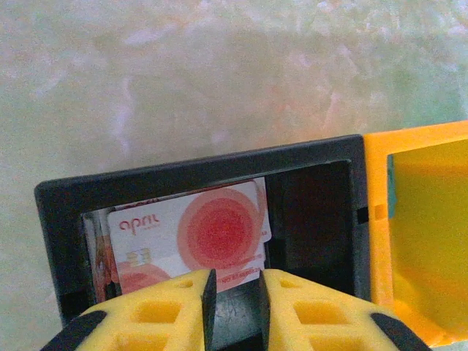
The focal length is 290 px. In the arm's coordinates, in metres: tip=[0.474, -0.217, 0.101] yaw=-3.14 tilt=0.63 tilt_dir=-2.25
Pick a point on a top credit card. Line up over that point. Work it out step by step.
Top credit card: pixel (212, 229)
Spot straight below the gripper: (184, 223)
Offset right in the image ≈ 0.016 m
Offset up in the image ≈ -0.005 m
Image right, in the arm's axes = (cos(yaw), sin(yaw)) = (cos(-3.14), sin(-3.14)) = (-1.000, -0.002)
Image up, in the arm's axes = (-sin(yaw), cos(yaw)) = (0.002, -1.000)
Move = offset right × image right + offset up × image up = 0.016 × (-1.000, -0.002) + (-0.005) × (0.002, -1.000) = (-0.016, 0.005) m
Goal = tip + move = (0.474, -0.217) + (-0.016, 0.005) = (0.458, -0.212) m
Length of the move = √((-0.016)² + 0.005²) = 0.017 m
Lined up before the move (within 0.02 m)? 0.017 < 0.02, so yes
